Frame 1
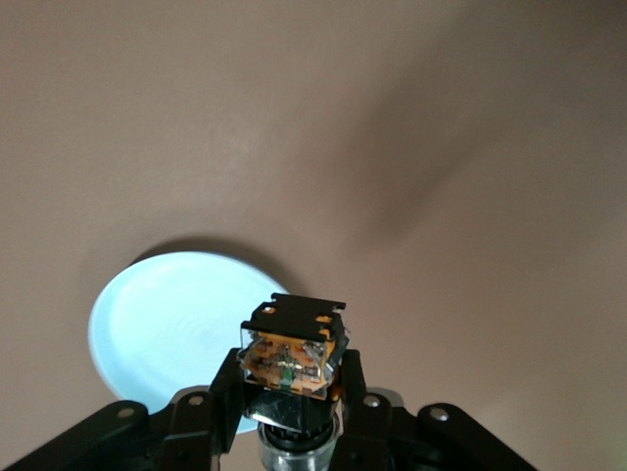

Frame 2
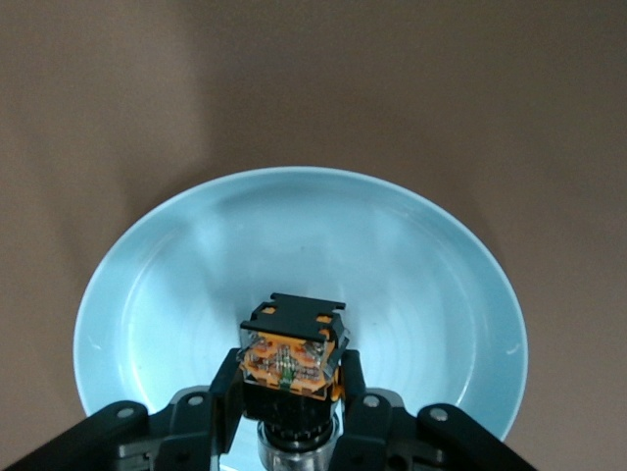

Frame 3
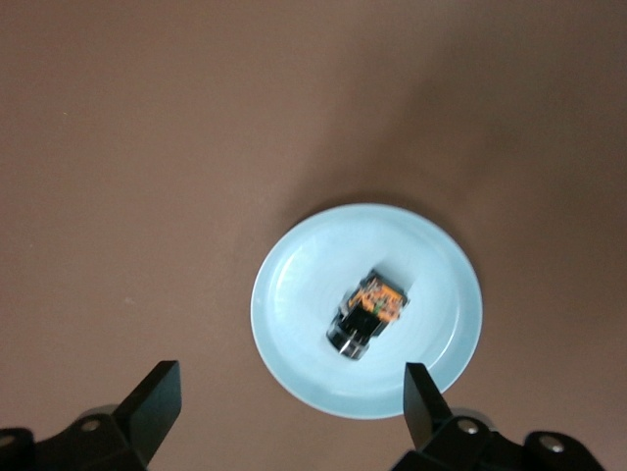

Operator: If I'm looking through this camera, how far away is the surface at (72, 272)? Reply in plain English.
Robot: Roughly 0.336 m.
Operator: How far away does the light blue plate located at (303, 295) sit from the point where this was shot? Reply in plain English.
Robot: Roughly 0.317 m from the viewpoint.
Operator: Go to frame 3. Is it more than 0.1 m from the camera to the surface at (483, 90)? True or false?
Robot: true
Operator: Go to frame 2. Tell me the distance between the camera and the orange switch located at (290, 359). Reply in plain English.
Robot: The orange switch located at (290, 359) sits about 0.131 m away.
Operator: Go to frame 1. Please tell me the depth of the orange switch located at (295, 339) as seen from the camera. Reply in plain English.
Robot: About 0.126 m from the camera.
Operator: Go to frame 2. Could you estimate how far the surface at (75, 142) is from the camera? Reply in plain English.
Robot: About 0.143 m.
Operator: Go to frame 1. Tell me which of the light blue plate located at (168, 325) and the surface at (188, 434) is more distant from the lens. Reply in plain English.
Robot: the light blue plate located at (168, 325)
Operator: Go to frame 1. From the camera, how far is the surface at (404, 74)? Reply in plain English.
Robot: Roughly 0.243 m from the viewpoint.
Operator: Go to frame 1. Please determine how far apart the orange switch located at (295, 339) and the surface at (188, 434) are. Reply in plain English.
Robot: 0.043 m
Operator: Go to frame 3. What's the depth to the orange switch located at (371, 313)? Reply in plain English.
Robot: Looks like 0.286 m.
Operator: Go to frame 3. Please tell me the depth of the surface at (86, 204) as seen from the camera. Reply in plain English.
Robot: About 0.321 m from the camera.
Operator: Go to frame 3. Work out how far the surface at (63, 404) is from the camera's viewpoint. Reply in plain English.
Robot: It's 0.368 m away.
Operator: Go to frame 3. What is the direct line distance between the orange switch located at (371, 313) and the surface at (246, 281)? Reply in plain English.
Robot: Roughly 0.110 m in a straight line.
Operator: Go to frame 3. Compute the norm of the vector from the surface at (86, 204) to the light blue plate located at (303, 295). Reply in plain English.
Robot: I get 0.200 m.
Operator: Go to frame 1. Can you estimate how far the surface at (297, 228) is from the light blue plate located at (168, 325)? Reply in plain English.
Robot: It comes to 0.139 m.
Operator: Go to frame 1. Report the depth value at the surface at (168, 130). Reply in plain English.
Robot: Roughly 0.260 m from the viewpoint.
